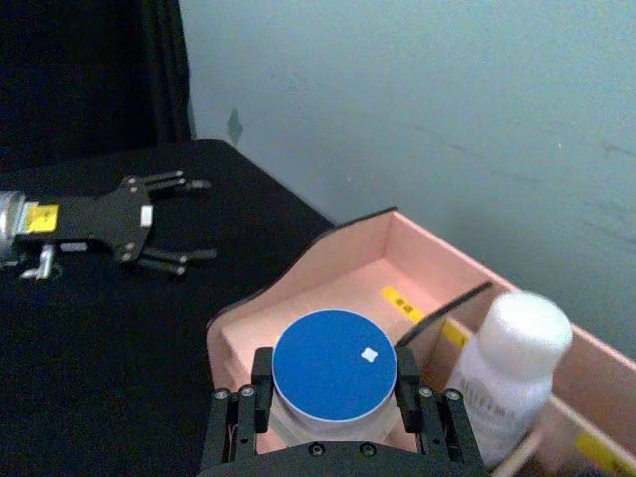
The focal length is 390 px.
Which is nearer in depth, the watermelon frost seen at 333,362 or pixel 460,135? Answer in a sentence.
That would be the watermelon frost seen at 333,362.
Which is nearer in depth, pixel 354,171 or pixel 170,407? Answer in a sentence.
That would be pixel 170,407.
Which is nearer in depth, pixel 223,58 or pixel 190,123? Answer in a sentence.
That would be pixel 223,58.
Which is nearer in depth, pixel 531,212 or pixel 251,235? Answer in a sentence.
That would be pixel 531,212.
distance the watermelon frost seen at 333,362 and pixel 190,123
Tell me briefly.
Estimated: 0.938 metres.
